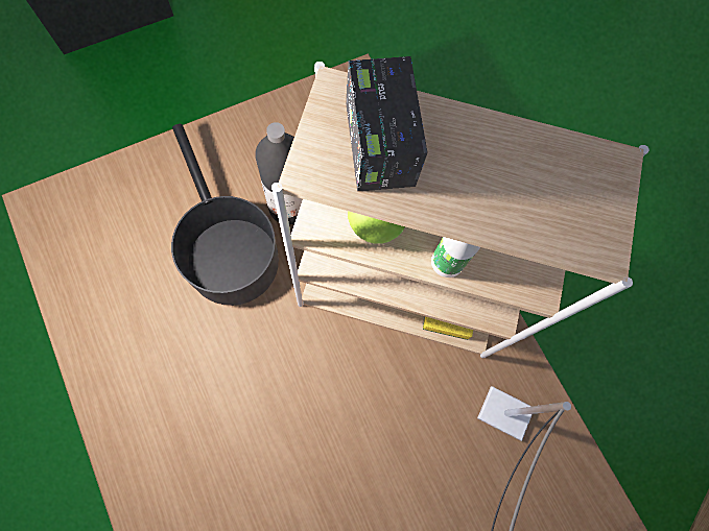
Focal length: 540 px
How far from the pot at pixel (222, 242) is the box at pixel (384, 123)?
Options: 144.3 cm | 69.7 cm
69.7 cm

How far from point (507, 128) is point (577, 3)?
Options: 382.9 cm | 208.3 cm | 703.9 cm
208.3 cm

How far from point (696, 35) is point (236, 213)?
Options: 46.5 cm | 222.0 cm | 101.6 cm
222.0 cm

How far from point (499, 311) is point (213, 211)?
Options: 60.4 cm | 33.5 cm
60.4 cm

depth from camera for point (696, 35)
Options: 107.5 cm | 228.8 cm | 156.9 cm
228.8 cm

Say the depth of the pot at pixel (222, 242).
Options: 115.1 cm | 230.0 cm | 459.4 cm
115.1 cm

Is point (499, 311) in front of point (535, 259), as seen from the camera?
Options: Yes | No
No

